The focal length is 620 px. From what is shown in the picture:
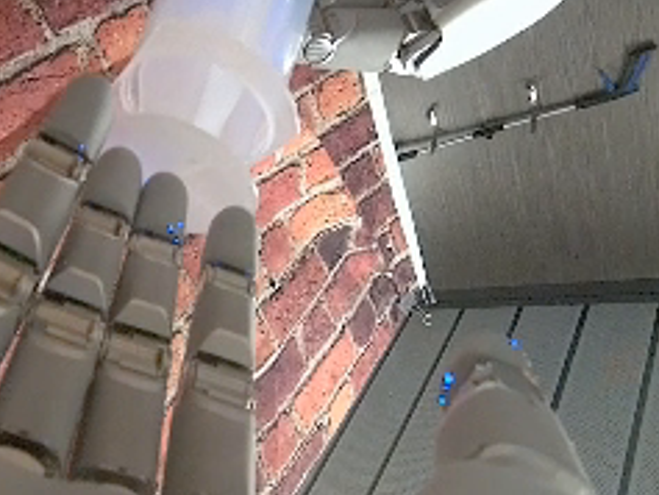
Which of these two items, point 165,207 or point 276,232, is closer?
point 165,207

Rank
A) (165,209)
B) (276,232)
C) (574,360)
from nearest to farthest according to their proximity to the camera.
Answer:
(165,209), (276,232), (574,360)

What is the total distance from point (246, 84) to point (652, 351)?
2.133 metres

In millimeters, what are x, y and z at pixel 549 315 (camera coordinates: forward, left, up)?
(2376, -713, -232)

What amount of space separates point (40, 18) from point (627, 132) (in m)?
1.834

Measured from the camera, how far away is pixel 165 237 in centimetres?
14.0

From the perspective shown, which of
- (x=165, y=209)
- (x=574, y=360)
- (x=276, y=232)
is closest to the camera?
(x=165, y=209)

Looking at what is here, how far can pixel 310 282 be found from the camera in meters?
1.001

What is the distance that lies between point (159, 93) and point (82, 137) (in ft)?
0.105

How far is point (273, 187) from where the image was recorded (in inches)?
37.40

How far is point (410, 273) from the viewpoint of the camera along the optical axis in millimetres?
1285

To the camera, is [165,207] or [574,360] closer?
[165,207]

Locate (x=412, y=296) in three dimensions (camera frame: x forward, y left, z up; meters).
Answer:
(1.288, -0.149, -0.093)

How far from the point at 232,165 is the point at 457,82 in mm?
2159

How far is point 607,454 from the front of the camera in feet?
5.838

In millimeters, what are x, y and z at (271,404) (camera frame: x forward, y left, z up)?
(874, 85, -207)

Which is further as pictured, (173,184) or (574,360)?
(574,360)

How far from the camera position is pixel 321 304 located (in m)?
1.017

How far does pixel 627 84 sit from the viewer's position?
2.013 m

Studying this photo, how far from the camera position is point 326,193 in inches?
42.00

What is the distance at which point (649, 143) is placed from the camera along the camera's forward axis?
2.071 metres

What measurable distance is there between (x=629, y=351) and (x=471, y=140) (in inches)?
30.46

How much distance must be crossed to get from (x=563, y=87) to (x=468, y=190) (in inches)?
17.24
